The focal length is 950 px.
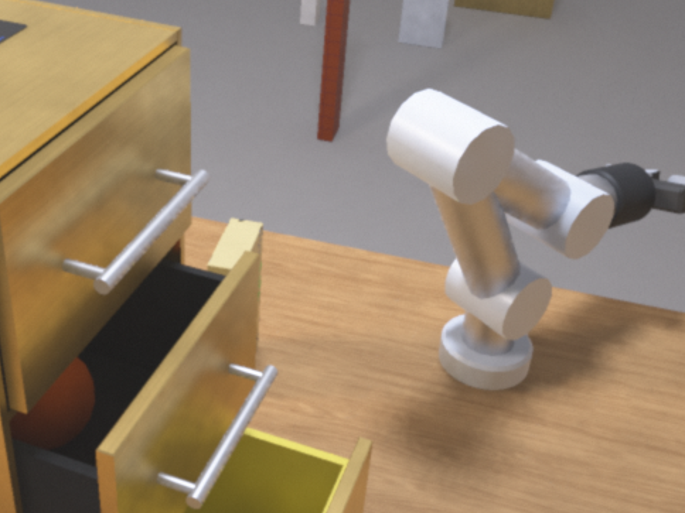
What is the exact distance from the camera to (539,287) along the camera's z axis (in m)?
1.044

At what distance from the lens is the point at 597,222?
1039mm

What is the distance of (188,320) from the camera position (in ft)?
2.552

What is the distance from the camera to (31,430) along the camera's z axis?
0.696 m

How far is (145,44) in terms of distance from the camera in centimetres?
63.0

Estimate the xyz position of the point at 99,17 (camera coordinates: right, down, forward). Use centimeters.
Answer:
(-17.3, -17.1, 66.4)

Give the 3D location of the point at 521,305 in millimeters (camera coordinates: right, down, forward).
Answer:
(190, 52, 1037)

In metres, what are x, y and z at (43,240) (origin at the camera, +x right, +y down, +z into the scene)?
(-0.168, -0.009, 0.524)

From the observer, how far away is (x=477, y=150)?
2.762 feet

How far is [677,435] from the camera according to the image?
3.487ft

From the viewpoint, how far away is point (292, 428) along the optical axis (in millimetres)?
1018

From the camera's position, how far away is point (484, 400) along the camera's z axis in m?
1.081
